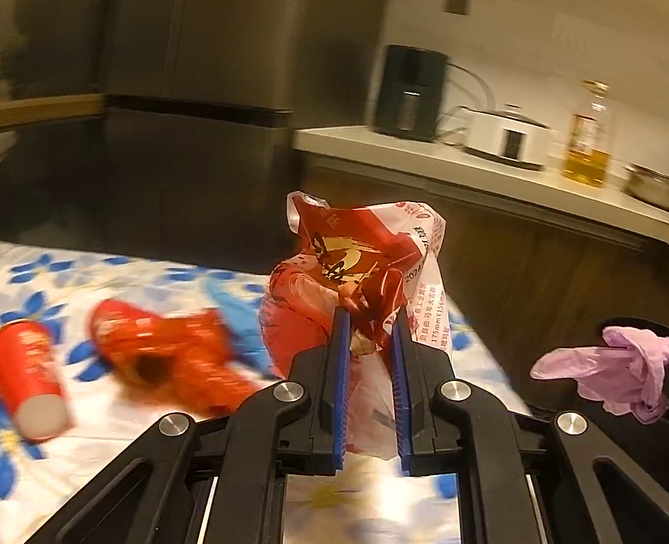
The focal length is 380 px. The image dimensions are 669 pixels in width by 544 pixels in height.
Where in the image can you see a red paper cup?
(28, 378)

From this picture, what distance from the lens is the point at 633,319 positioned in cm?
38.0

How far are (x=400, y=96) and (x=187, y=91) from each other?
2.042 ft

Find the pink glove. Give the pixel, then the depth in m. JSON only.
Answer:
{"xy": [618, 368], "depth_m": 0.153}

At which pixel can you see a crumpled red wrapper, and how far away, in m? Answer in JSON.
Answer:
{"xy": [165, 354], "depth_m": 0.265}

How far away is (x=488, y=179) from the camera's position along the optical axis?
2.568ft

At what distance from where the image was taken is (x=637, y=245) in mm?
702

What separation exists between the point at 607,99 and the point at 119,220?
1651 mm

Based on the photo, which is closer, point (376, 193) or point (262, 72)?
point (262, 72)

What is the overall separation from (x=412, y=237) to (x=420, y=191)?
76.2 centimetres

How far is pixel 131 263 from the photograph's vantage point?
49.2cm

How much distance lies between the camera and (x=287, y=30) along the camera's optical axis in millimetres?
706

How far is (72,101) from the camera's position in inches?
36.15

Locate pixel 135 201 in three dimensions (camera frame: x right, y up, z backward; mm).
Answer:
(-632, 202, -1060)

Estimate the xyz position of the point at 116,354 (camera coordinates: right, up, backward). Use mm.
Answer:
(-176, -70, -263)

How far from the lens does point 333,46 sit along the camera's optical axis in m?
0.922

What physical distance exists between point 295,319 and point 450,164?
76.8 centimetres

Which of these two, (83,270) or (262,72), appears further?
(262,72)

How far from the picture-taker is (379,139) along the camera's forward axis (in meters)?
1.000

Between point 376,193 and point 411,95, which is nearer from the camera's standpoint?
point 376,193
